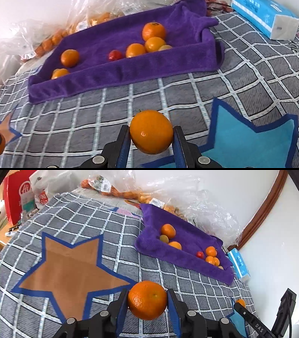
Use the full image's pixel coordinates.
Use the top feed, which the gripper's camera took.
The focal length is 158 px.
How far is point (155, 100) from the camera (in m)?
0.193
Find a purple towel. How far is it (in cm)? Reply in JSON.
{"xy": [132, 69], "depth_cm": 21.2}
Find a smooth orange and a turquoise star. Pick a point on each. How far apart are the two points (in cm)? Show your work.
Smooth orange: pixel (151, 131), depth: about 10.3 cm
Turquoise star: pixel (245, 158), depth: about 11.4 cm
Difference across the image: about 9.2 cm
Depth difference = 11.4 - 10.3 = 1.1 cm
Distance = sqrt(difference across the image^2 + depth difference^2) = sqrt(9.2^2 + 1.1^2) = 9.3 cm
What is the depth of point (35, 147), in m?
0.174
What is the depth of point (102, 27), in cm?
36.2
